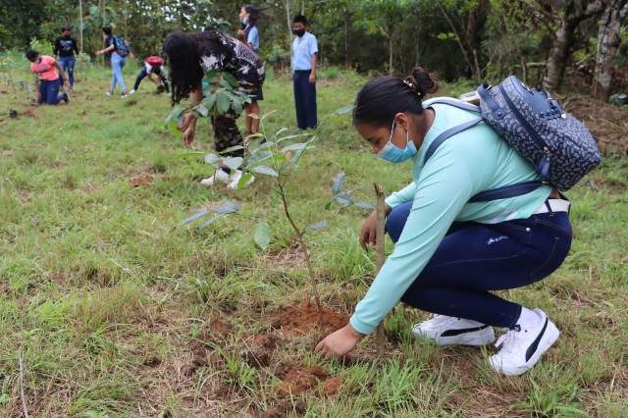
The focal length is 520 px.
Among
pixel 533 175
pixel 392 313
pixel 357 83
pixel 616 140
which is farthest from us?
pixel 357 83

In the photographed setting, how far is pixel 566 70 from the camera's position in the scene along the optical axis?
25.5 feet

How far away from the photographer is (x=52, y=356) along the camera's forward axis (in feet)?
6.38

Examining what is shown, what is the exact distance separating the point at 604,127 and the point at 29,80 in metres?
9.48

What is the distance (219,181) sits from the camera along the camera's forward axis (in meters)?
4.19

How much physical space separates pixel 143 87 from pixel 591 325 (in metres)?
9.16

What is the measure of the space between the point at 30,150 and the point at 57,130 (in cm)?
121

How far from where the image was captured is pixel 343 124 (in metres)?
6.29

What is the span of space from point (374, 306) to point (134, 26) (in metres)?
15.9

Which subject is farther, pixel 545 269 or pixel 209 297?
pixel 209 297

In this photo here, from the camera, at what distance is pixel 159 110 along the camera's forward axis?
24.5 ft

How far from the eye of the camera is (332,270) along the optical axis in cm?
262

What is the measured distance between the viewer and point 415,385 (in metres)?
1.82

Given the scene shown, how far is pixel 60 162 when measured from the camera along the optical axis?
15.5ft

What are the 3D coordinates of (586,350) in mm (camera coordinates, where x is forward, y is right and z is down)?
(1980, 1036, 540)

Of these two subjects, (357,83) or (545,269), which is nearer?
(545,269)

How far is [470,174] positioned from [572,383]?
2.85ft

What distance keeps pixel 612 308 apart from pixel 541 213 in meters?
0.97

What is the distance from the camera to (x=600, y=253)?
113 inches

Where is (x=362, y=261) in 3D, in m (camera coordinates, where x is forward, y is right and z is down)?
(2.63, 0.25, 0.27)

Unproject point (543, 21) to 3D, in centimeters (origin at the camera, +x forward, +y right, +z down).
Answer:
(674, 297, -243)

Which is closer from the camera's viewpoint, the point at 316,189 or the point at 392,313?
the point at 392,313

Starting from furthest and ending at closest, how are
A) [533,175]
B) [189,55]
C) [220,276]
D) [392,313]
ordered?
[189,55], [220,276], [392,313], [533,175]
